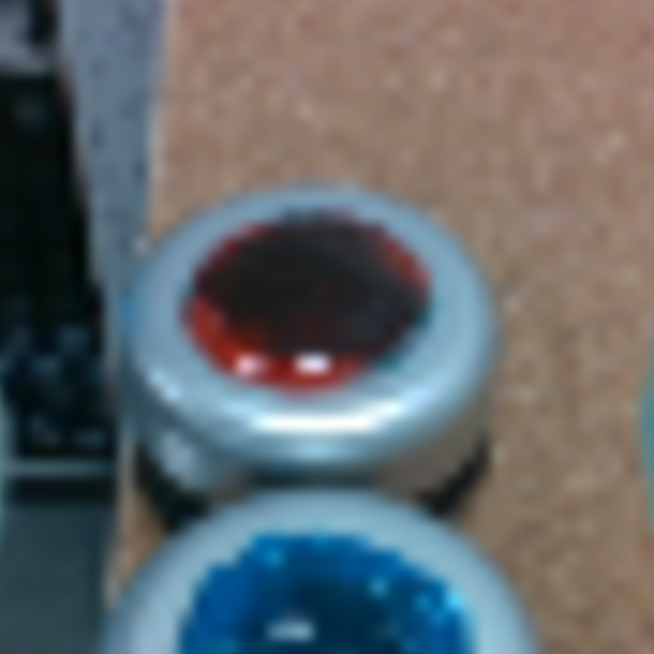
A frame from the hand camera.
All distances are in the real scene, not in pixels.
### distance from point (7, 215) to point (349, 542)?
1.628 m

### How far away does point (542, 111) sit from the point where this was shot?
0.366 m

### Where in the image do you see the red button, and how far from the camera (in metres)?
(319, 334), 0.262 m

